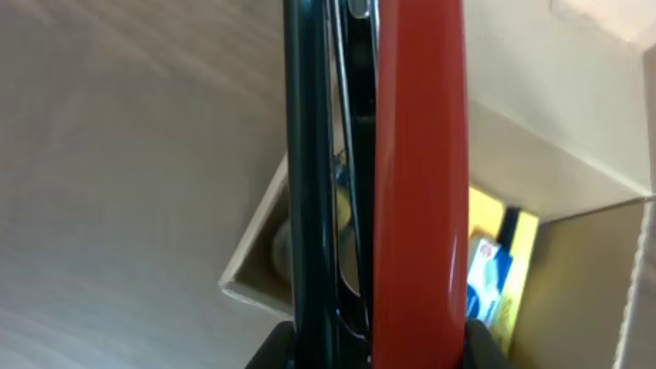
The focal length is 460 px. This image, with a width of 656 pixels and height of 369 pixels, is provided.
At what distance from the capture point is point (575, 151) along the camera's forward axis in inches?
9.45

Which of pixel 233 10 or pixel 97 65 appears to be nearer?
pixel 97 65

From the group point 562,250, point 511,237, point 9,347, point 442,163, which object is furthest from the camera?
point 511,237

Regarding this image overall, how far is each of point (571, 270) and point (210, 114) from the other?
247 mm

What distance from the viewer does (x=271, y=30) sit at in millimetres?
327

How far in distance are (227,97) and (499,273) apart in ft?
0.690

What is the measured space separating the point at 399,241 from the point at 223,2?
0.983ft

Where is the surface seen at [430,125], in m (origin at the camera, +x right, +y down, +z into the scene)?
(0.016, -0.009, 0.069)

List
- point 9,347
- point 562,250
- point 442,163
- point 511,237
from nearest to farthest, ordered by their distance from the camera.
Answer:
point 442,163, point 9,347, point 562,250, point 511,237

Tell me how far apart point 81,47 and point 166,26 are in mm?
52

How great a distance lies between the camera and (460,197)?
70 millimetres

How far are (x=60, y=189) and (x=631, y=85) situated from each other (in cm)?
35.3

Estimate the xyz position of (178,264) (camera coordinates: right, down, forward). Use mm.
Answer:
(-87, 47, 282)

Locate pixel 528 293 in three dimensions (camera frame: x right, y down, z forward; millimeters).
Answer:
(137, 74, 300)

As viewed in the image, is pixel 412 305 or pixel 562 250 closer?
pixel 412 305

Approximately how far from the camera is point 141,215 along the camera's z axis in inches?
11.18

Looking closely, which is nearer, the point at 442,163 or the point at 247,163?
the point at 442,163

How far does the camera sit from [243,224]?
29.4 cm

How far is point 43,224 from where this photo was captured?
274mm

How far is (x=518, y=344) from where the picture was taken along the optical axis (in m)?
0.284

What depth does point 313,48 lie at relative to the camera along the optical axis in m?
0.078

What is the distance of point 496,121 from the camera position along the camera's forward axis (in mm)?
245

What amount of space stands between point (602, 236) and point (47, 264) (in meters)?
0.316
